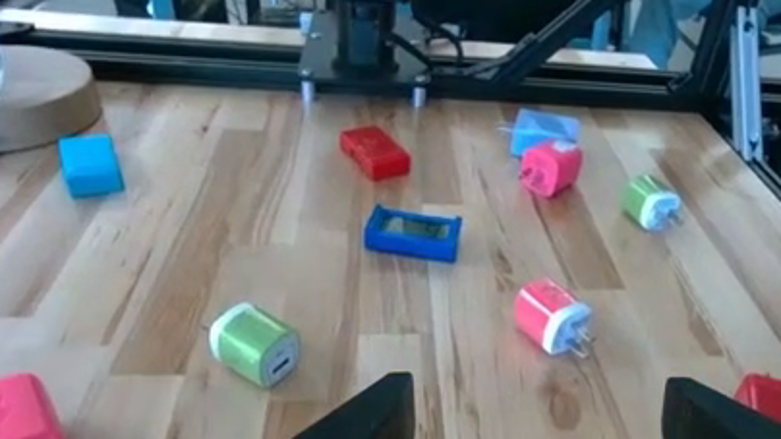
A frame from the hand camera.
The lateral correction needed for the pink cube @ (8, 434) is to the left.
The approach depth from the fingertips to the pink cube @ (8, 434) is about 0.119 meters.
